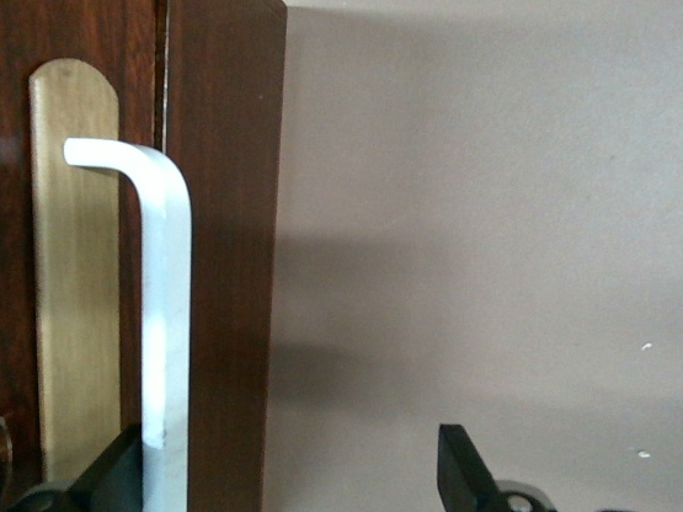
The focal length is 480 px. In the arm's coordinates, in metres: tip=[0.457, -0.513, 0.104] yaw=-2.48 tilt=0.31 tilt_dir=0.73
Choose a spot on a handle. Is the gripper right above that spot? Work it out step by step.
Handle: at (166, 219)
Going straight down, the gripper lands at: (371, 355)
Gap right in the picture ≈ -0.018 m
Gap up in the picture ≈ 0.080 m
Picture right, in the arm's axes = (cos(yaw), sin(yaw)) = (cos(-2.48), sin(-2.48)) = (-0.789, -0.614)
Picture up, in the arm's axes = (-sin(yaw), cos(yaw)) = (0.614, -0.789)
Move = gap right × picture right + gap up × picture up = -0.018 × (-0.789, -0.614) + 0.080 × (0.614, -0.789) = (0.063, -0.052) m
New position = tip + move = (0.457, -0.513) + (0.063, -0.052) = (0.520, -0.565) m
Distance to move = √(0.063² + (-0.052)²) = 0.082 m
Lined up (within 0.02 m)? 0.082 ≥ 0.02, so no
